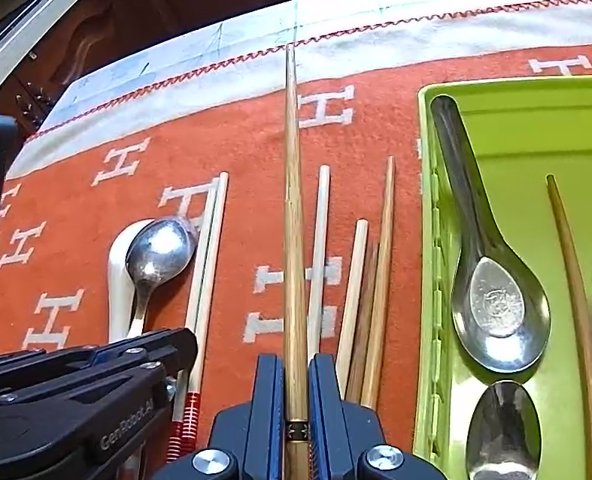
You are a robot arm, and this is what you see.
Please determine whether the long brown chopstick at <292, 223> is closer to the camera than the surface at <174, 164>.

Yes

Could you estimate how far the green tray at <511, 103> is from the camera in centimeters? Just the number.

21.0

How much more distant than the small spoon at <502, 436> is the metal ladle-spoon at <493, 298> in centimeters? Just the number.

4.2

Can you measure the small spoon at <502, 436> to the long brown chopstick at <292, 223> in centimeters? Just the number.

10.5

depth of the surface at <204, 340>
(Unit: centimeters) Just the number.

22.7

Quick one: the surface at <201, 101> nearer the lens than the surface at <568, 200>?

No

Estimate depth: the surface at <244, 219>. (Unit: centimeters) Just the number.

27.1

